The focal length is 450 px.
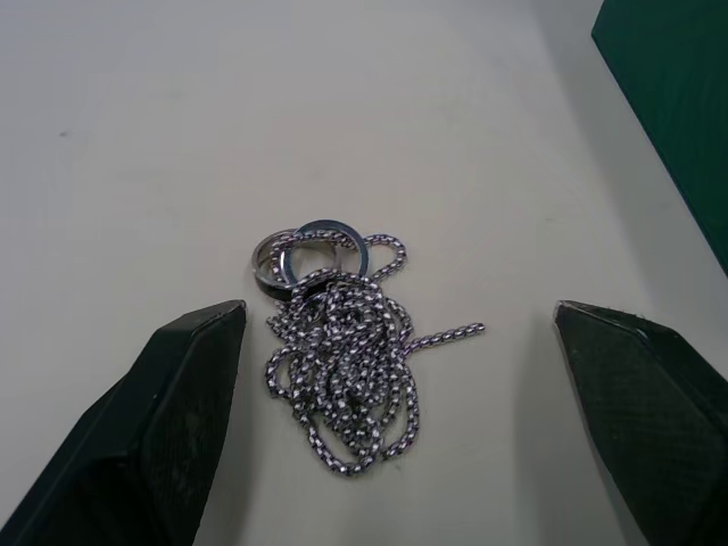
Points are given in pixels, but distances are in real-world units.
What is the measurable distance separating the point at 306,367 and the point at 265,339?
0.046 ft

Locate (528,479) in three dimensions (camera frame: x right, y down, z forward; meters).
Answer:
(0.031, 0.039, 0.083)

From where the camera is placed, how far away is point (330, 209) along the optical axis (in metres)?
0.126

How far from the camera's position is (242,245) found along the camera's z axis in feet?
0.387

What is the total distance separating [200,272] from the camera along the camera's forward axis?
112mm

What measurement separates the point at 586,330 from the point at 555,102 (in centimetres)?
11.2

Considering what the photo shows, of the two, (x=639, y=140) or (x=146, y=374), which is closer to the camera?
(x=146, y=374)

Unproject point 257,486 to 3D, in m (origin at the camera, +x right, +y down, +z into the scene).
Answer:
(-0.020, 0.039, 0.082)

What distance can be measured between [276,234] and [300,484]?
0.061m

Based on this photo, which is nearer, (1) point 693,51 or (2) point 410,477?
(2) point 410,477

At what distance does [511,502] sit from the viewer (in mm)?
81

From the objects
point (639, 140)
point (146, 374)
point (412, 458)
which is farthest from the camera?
point (639, 140)

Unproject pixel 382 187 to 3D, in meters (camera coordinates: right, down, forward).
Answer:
(0.006, -0.025, 0.133)

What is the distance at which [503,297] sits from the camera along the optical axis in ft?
0.358

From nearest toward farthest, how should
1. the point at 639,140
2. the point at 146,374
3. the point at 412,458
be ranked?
the point at 146,374 < the point at 412,458 < the point at 639,140

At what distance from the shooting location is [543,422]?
9.0 centimetres

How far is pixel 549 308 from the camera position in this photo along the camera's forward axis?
0.352ft

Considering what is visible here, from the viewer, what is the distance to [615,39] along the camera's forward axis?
0.583 ft

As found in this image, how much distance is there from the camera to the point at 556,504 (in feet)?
0.263

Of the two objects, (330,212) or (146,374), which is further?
(330,212)

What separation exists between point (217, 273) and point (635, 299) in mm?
104

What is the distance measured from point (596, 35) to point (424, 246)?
150 mm
